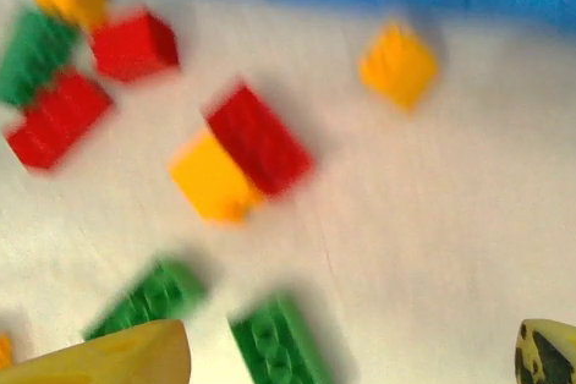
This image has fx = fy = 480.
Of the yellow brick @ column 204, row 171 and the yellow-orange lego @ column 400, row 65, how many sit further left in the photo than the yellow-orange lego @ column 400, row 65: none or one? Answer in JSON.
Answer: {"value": "one"}
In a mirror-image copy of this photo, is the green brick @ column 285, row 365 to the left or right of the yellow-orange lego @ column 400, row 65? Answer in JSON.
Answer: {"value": "right"}
